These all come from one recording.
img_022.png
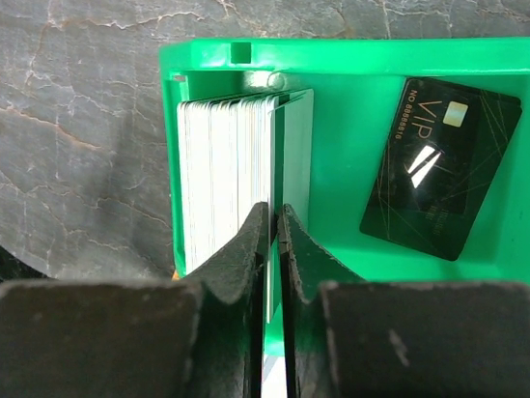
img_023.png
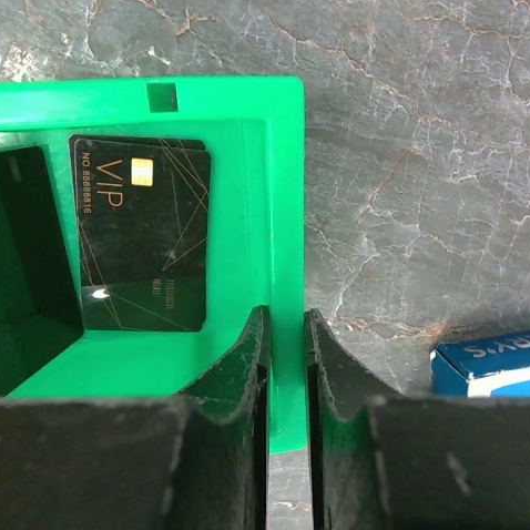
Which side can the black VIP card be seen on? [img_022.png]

Right

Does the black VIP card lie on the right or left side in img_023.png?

Left

